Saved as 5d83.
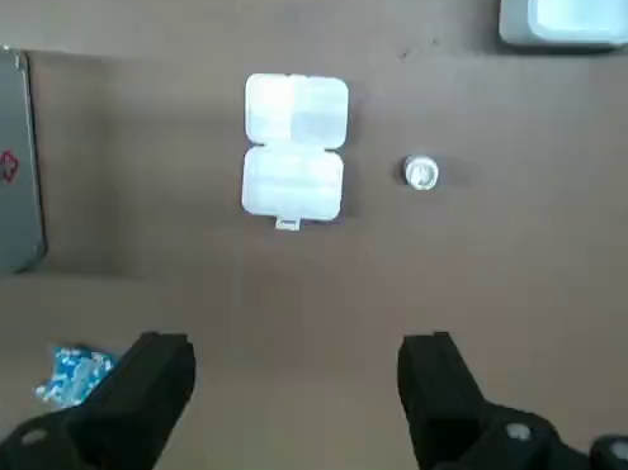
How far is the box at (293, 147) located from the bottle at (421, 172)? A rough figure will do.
Approximately 6 in.

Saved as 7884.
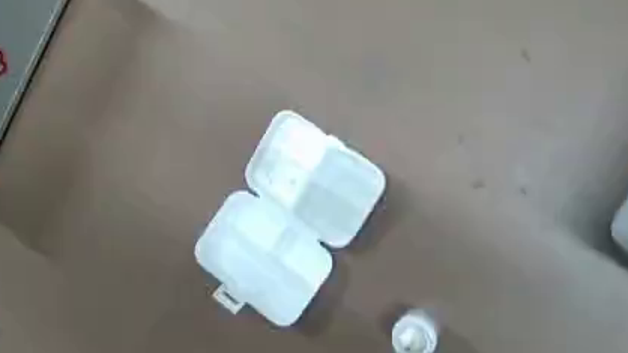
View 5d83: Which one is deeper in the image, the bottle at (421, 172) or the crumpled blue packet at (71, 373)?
The crumpled blue packet.

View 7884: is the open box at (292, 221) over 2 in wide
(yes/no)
Yes.

